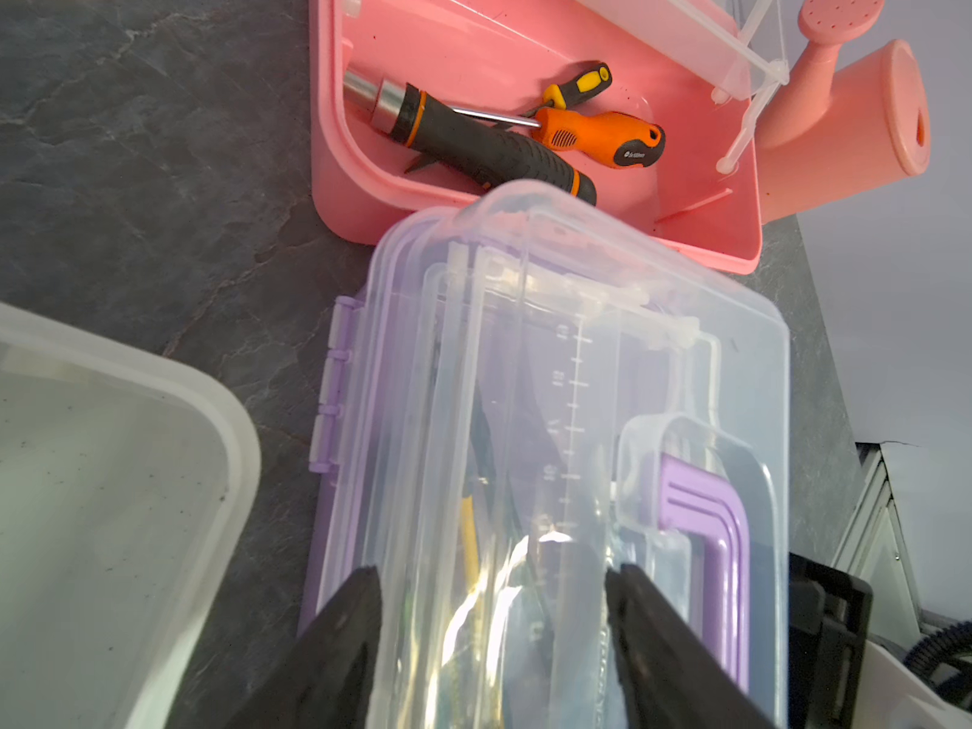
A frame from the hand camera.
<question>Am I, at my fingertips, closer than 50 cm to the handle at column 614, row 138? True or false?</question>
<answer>true</answer>
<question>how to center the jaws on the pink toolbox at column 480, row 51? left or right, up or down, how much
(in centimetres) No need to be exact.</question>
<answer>0 cm to the left and 13 cm up</answer>
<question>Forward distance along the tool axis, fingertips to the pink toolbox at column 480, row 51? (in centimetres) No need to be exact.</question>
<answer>~22 cm</answer>
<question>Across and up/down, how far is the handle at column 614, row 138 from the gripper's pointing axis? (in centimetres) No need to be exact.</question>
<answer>8 cm to the right and 9 cm up</answer>
